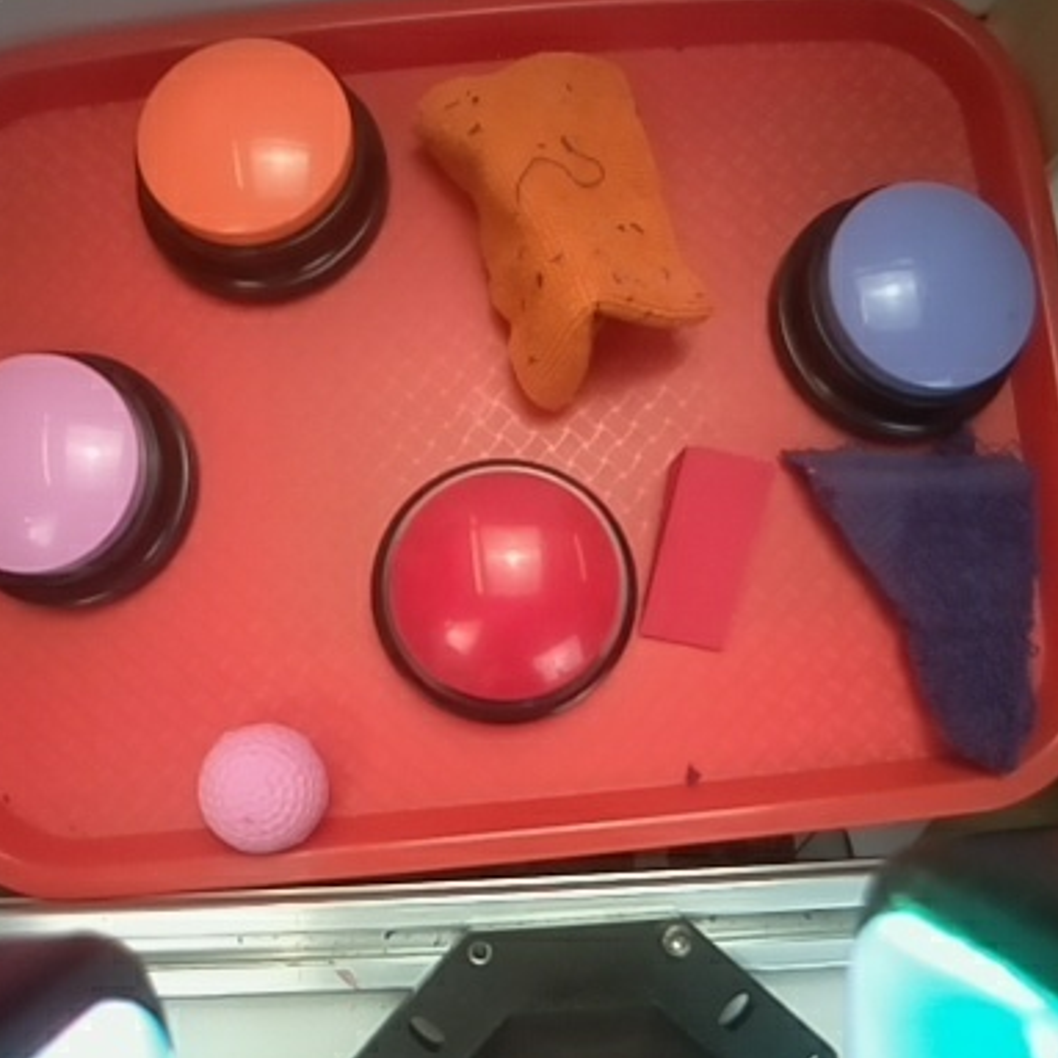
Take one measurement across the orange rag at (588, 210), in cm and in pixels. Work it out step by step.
Physical size ≈ 6.5 cm
Edge pixels: (482, 253), (662, 181)
Apparent size = √((662 - 482)² + (253 - 181)²) = 194 px
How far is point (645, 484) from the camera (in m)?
0.314
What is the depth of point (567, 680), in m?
0.293
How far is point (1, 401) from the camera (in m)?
0.288
